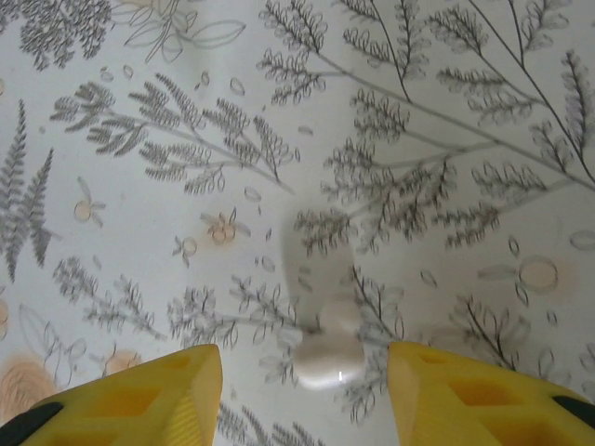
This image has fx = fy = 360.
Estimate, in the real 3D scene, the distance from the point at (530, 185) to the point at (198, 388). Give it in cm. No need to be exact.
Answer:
10 centimetres
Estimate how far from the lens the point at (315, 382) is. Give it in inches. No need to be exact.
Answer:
5 inches
